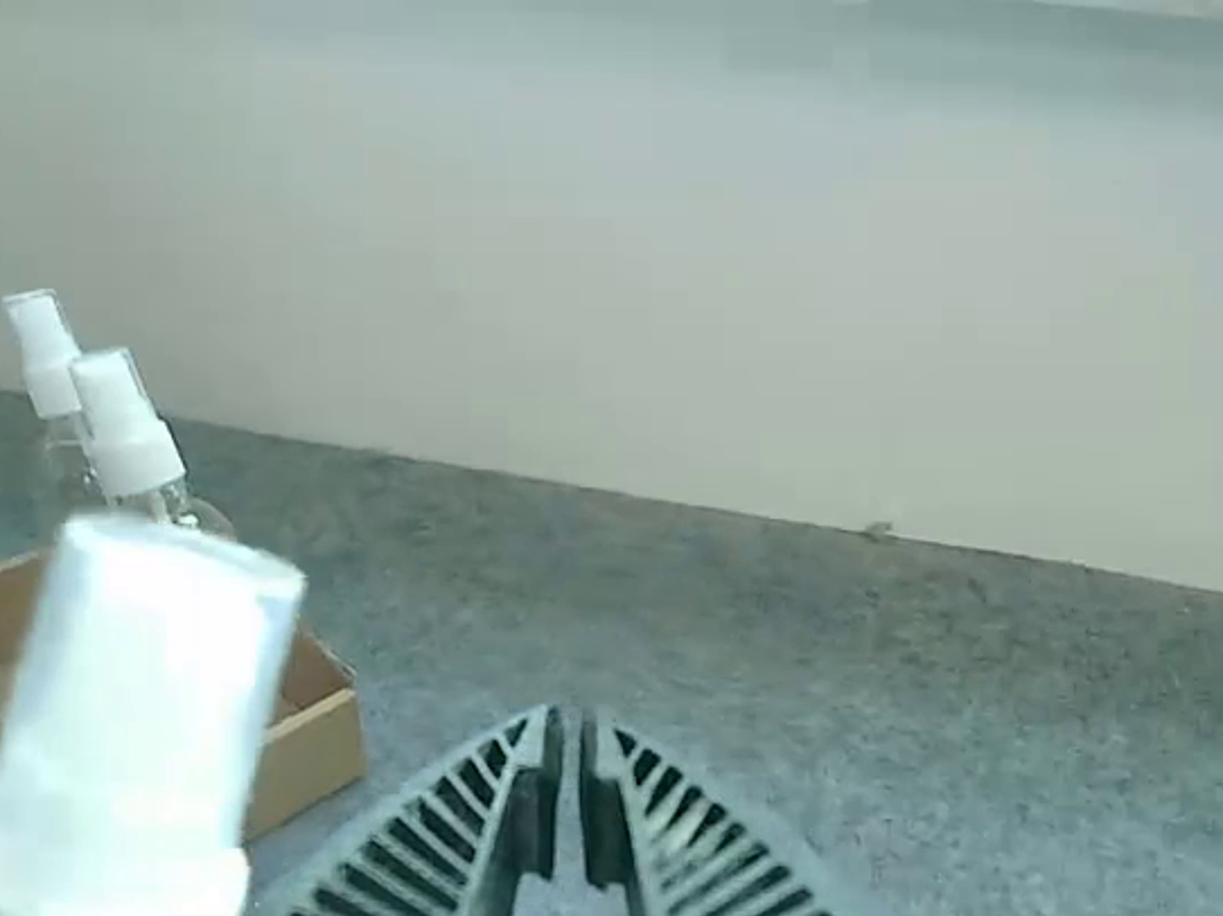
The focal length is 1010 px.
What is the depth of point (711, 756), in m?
0.377
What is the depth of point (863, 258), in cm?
42.7
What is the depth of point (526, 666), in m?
0.412
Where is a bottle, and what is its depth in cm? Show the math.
Position in the image: (132, 445)
Opposite edges: (101, 480), (173, 438)
Size in pixels = sqrt((173 - 101)**2 + (480 - 438)**2) = 83 px
Physical size ~ 2.4 cm
Distance = focal length * physical size / size in pixels = 1010 * 2.4 / 83 = 29.2 cm
